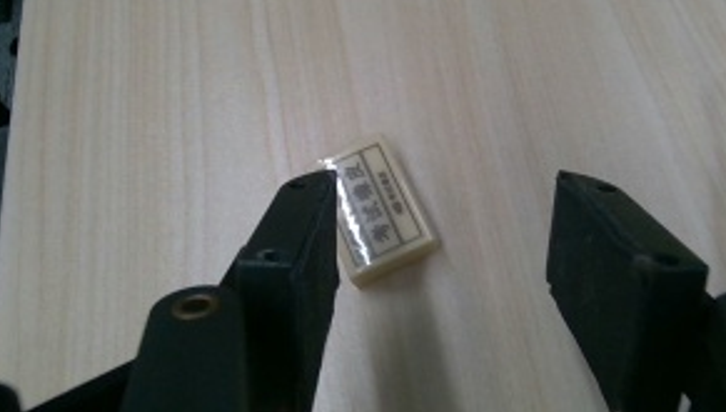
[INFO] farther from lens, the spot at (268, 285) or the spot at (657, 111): spot at (657, 111)
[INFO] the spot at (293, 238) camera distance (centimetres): 7.8
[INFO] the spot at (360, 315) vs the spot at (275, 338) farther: spot at (360, 315)
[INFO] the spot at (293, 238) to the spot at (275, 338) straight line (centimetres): 1.4
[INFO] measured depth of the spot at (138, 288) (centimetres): 14.8
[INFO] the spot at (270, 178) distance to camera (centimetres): 15.4
